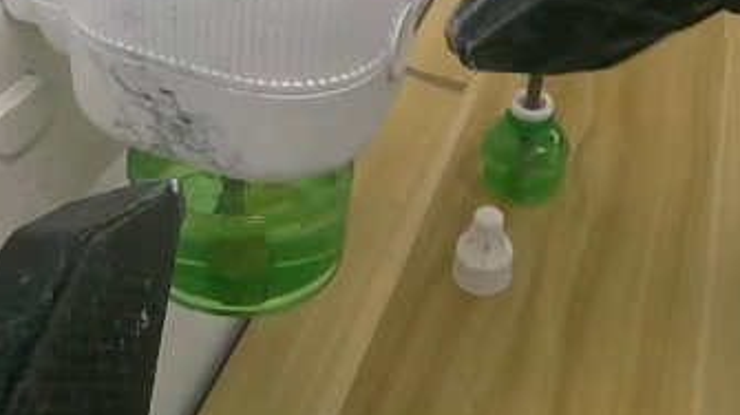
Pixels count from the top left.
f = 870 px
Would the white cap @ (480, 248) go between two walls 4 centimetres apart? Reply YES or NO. YES.
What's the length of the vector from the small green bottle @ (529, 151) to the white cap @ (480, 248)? 6 centimetres.
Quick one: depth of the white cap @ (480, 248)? 38 centimetres.
